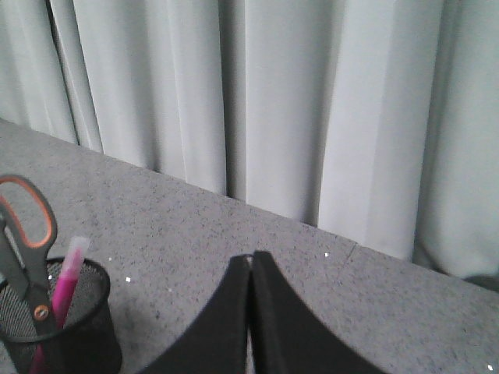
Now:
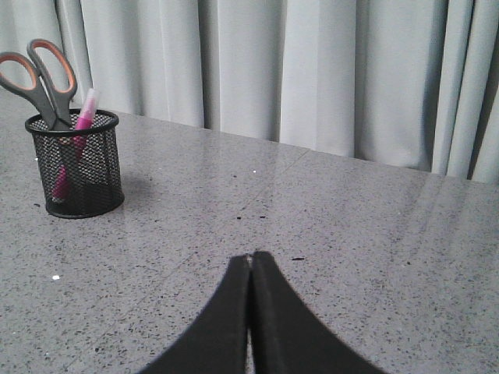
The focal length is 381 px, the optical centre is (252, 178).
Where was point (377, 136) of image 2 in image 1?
[444, 234]
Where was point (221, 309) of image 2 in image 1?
on the gripper
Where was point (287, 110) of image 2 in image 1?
[329, 192]
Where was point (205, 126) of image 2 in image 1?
[228, 193]
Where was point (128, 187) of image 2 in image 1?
[128, 333]
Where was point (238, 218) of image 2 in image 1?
out of view
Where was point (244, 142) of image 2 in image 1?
[274, 226]
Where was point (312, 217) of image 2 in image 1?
out of view
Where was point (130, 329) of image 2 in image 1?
out of view
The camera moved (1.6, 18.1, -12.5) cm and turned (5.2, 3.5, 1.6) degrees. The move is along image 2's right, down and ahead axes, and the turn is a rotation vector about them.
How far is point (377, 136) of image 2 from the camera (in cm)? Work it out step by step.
Same point in image 1: (444, 234)
Lens distortion: small
Corrected for the turn = (444, 234) rotated by (-5.2, -3.5, -1.6) degrees = (420, 263)
Shift in y = 263 - 136 = 127 px
Pixels from centre = 263 - 178 = 85 px
Depth = (focal length * move down - pixels from centre * move ahead) / shift = (381 * 18.1 - 85 * (-12.5)) / 127 = (6896.1 - (-1062.5)) / 127 = 7958.6 / 127 = 62.7 cm
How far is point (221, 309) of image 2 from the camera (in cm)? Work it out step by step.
Same point in image 1: it moves with the camera, so can't triangulate
Depth ~ 8.1 cm
